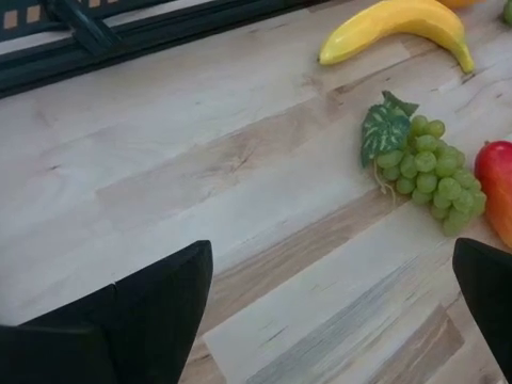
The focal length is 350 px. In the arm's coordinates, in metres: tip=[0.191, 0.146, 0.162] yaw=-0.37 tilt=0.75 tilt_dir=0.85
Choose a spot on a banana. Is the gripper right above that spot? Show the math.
Banana: pixel (422, 17)
Going straight down, the gripper lands at: (248, 293)
Gap right in the image ≈ 0.166 m
Gap up in the image ≈ 0.286 m
Image right, in the arm's axes = (cos(yaw), sin(yaw)) = (cos(-0.37), sin(-0.37)) = (0.932, -0.362)
Image up, in the arm's axes = (-sin(yaw), cos(yaw)) = (0.362, 0.932)
Move = gap right × image right + gap up × image up = 0.166 × (0.932, -0.362) + 0.286 × (0.362, 0.932) = (0.258, 0.206) m
Goal = tip + move = (0.191, 0.146) + (0.258, 0.206) = (0.449, 0.352) m
Length of the move = √(0.258² + 0.206²) = 0.330 m
Lined up (within 0.02 m)? 0.330 ≥ 0.02, so no
